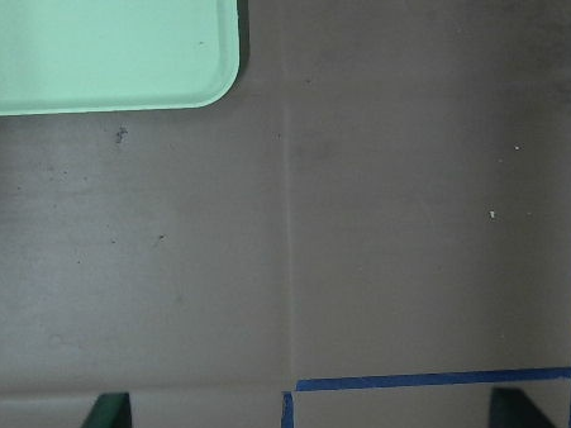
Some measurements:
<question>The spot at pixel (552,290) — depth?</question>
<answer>Approximately 47.9 cm.</answer>
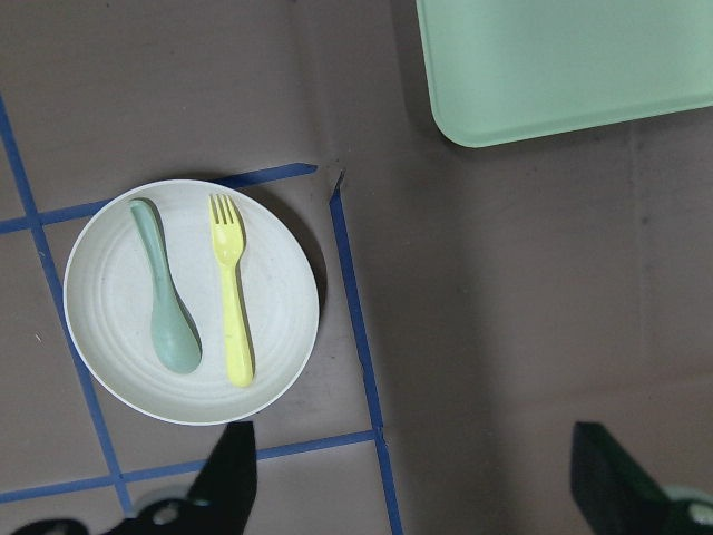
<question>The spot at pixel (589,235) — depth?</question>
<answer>Approximately 43.3 cm.</answer>
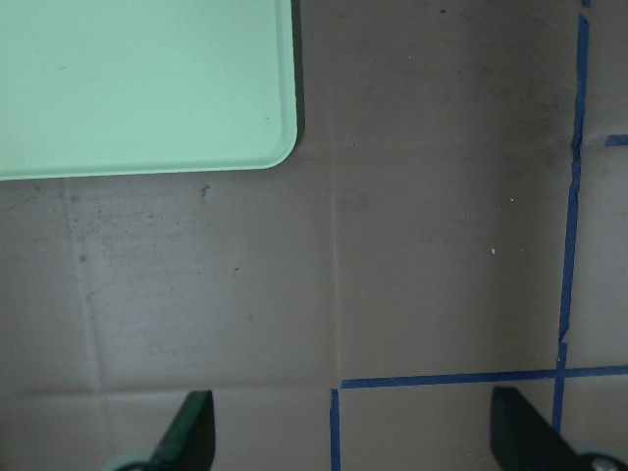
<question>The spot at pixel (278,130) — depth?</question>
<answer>Approximately 42.4 cm.</answer>
